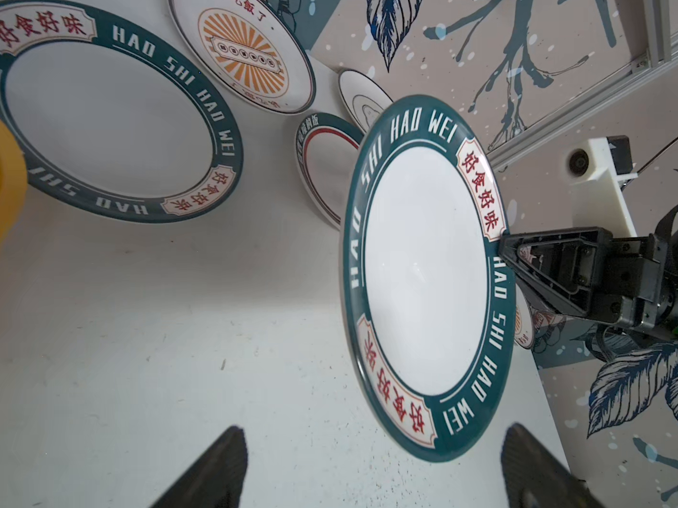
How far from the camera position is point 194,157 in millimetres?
309

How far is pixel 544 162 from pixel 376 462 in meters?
0.76

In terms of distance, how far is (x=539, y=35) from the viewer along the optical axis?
547 mm

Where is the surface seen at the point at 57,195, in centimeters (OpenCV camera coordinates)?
(-17.4, -3.4, 22.2)

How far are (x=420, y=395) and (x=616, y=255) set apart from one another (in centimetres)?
19.1

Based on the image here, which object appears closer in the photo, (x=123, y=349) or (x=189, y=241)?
(x=123, y=349)

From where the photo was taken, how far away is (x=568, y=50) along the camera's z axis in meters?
0.58

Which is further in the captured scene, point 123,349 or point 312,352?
point 312,352

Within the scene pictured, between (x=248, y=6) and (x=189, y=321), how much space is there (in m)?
0.39

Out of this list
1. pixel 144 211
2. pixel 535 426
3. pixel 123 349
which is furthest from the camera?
pixel 535 426

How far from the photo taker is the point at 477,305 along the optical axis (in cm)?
21.2

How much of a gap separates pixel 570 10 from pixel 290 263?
620 mm

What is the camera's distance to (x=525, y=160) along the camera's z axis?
2.581 feet

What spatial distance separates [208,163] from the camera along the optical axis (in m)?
0.32

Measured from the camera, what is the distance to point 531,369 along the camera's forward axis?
64.0 centimetres

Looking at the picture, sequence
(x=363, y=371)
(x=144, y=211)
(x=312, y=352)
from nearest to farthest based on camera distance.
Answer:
(x=363, y=371), (x=144, y=211), (x=312, y=352)

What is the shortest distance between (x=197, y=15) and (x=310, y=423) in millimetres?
415

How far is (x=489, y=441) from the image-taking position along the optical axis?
45.7 centimetres

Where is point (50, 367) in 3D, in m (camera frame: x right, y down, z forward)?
(-0.166, 0.062, 0.206)

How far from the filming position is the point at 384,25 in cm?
50.4

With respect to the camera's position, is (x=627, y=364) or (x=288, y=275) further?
(x=627, y=364)

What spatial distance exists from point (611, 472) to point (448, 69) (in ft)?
2.69

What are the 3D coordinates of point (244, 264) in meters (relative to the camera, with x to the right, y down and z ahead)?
(-0.085, 0.009, 0.309)
